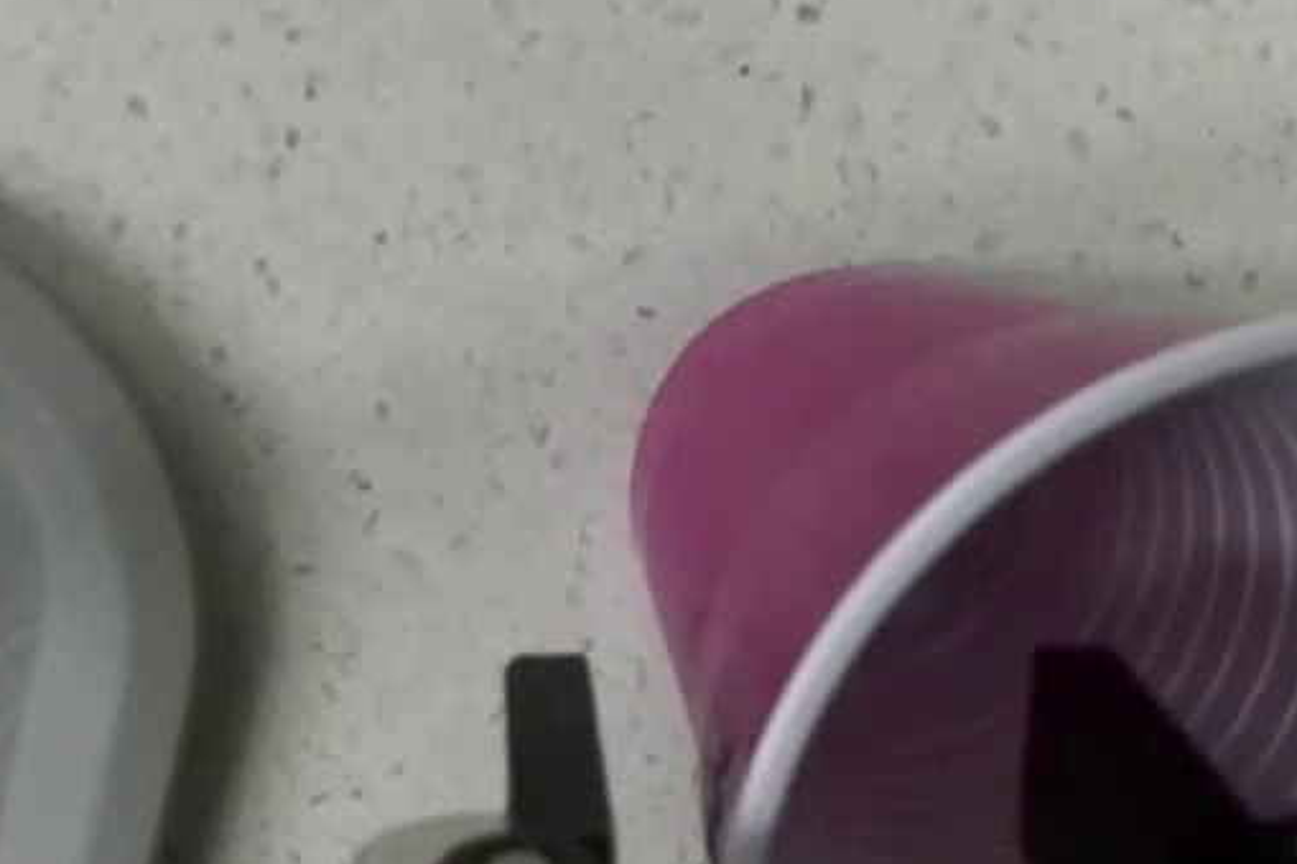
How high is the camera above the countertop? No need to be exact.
It's 237 millimetres up.
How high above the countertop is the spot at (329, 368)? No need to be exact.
Its height is 0 millimetres.
